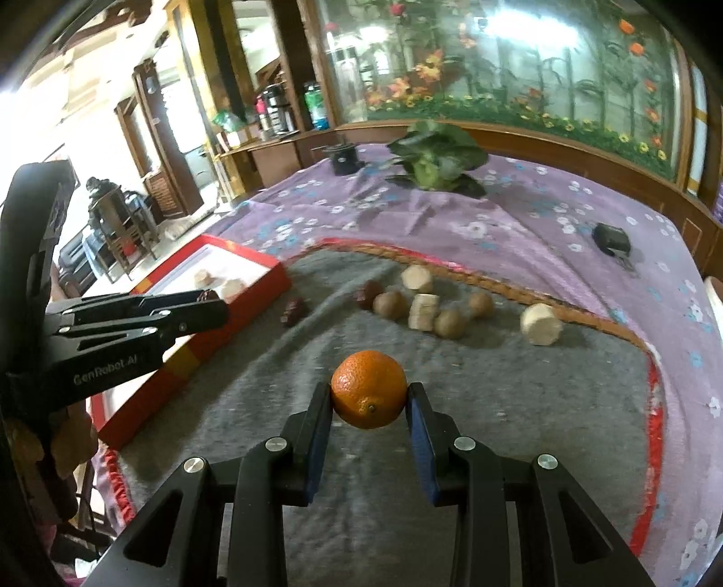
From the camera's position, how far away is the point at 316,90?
109.6 cm

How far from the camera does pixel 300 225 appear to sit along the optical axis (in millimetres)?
387

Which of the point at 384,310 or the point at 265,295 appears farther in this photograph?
the point at 265,295

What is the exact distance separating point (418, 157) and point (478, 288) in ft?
0.834

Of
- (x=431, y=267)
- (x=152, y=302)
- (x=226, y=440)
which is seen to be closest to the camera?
(x=152, y=302)

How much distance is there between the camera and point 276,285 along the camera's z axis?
0.868 ft

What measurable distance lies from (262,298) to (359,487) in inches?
7.46

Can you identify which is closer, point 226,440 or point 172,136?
point 226,440

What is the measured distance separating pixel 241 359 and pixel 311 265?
12.6cm

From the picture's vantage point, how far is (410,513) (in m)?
0.129

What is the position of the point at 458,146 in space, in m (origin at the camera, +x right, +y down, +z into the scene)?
(0.133, -0.248, 0.321)

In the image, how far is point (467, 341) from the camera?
0.658 ft

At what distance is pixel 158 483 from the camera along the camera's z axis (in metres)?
0.148

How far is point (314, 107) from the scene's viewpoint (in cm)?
118.1

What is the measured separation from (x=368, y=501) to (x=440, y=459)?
9.6cm

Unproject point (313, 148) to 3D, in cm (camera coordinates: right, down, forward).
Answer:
(-28.4, -97.3, 133.5)

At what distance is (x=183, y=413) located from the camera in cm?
19.0

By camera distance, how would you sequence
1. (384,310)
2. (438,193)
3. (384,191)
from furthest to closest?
(384,191) > (438,193) > (384,310)

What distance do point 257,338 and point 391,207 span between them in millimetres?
264

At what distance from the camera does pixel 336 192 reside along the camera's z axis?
1.491 feet

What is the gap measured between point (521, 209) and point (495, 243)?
127 mm

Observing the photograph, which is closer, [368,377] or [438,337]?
[368,377]

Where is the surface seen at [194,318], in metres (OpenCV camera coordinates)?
(-0.099, -0.002, 0.141)
